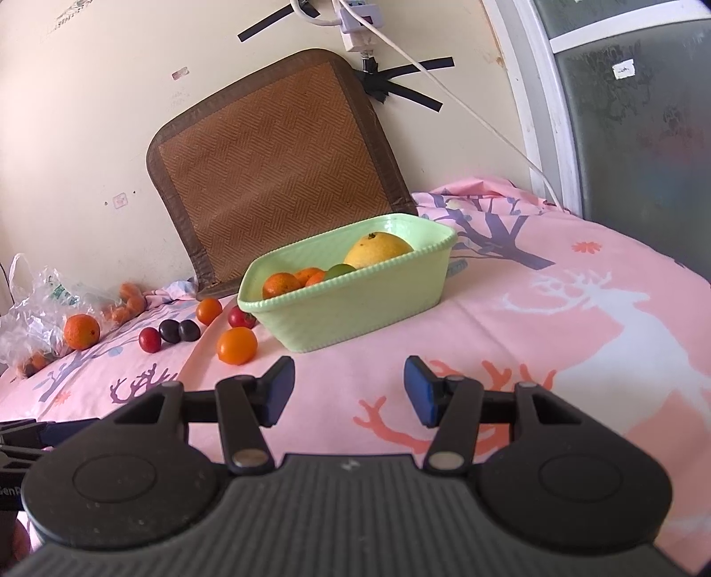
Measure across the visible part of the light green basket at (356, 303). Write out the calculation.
True span ≈ 14.4 cm
Edge pixels: (251, 313), (450, 249)
Span in the image = √((450 - 251)² + (313 - 249)²) = 209 px
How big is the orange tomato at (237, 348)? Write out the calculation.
True span ≈ 3.0 cm
Edge pixels: (237, 327), (237, 365)
Span in the image = 365 - 327 = 38 px
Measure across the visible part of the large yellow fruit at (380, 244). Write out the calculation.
True span ≈ 4.6 cm
Edge pixels: (345, 257), (401, 238)
Span in the image = √((401 - 345)² + (257 - 238)²) = 59 px
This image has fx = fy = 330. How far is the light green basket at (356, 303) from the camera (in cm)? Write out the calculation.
Distance from the camera = focal length · true span / span in the image = 330 · 14.4 / 209 = 22.7 cm
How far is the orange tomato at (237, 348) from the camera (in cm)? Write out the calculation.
Distance from the camera = focal length · true span / span in the image = 330 · 3.0 / 38 = 26.1 cm
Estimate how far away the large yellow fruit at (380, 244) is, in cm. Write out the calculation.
Distance from the camera = focal length · true span / span in the image = 330 · 4.6 / 59 = 25.7 cm
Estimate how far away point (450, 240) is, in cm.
22.4
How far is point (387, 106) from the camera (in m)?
0.481
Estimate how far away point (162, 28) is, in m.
0.395
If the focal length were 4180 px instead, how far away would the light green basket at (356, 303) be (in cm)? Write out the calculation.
Distance from the camera = focal length · true span / span in the image = 4180 · 14.4 / 209 = 288.0 cm
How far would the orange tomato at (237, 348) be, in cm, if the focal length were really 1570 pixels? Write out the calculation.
Distance from the camera = focal length · true span / span in the image = 1570 · 3.0 / 38 = 123.9 cm
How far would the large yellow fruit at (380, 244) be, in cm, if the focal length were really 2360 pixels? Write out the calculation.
Distance from the camera = focal length · true span / span in the image = 2360 · 4.6 / 59 = 184.0 cm
